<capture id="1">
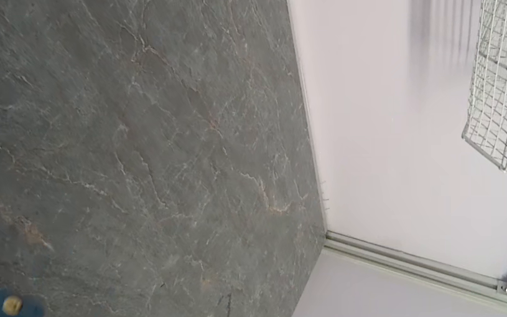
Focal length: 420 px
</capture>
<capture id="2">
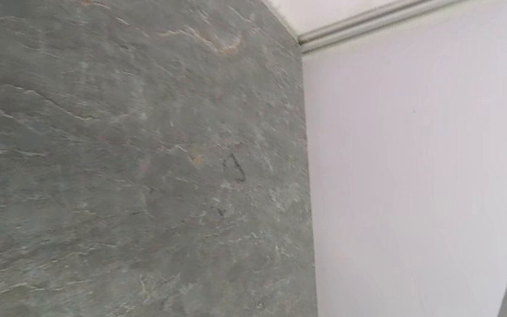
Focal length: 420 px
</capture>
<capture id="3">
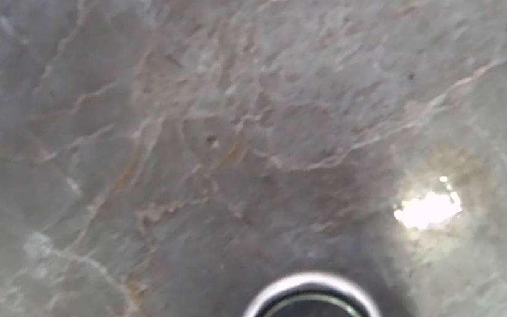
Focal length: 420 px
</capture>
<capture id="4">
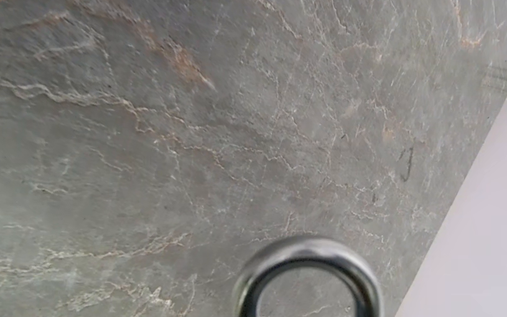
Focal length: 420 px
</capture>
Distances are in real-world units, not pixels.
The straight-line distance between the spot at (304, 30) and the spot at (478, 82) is 38.8 centimeters.
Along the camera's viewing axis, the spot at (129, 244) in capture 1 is 40.5 centimeters out.
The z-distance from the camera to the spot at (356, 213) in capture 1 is 85.4 centimeters.
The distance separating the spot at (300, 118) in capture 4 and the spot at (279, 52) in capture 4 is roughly 5.2 centimeters.
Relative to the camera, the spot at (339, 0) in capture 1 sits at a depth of 57.2 centimeters.
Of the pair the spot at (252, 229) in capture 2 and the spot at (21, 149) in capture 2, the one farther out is the spot at (252, 229) in capture 2.
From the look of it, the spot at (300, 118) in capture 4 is 28.8 centimeters from the camera.
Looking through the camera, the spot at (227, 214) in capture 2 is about 50.5 centimeters away.
